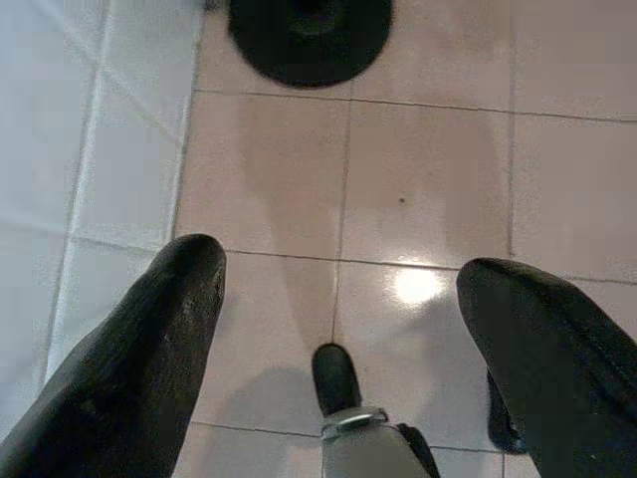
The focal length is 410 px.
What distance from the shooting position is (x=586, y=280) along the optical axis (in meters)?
0.646

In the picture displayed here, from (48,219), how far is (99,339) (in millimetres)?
389

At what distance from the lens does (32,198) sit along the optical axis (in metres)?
0.358

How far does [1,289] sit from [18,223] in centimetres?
5.7

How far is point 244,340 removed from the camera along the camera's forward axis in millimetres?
652

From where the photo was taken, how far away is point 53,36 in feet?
1.183

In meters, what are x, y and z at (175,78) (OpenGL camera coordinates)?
(-0.220, 0.242, -0.608)

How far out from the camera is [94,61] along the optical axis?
0.413 m

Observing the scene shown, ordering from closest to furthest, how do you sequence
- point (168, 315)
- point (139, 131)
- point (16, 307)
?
point (168, 315)
point (16, 307)
point (139, 131)

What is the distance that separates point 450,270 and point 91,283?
0.515 metres

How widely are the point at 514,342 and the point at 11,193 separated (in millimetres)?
398

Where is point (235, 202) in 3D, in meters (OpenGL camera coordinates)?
(-0.144, 0.060, -0.675)

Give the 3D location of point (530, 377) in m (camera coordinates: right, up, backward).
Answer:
(0.039, -0.026, -0.075)

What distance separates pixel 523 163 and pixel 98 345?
0.726 metres

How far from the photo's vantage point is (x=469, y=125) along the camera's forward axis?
0.678 meters

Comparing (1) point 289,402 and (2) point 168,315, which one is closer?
(2) point 168,315

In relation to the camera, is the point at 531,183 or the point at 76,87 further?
the point at 531,183

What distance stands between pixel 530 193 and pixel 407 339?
1.026 ft

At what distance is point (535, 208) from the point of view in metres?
0.663

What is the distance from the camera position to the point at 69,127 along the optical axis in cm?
39.0

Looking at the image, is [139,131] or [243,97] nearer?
[139,131]

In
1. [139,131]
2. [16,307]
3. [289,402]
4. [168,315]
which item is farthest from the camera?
[289,402]

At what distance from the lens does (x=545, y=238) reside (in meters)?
0.658
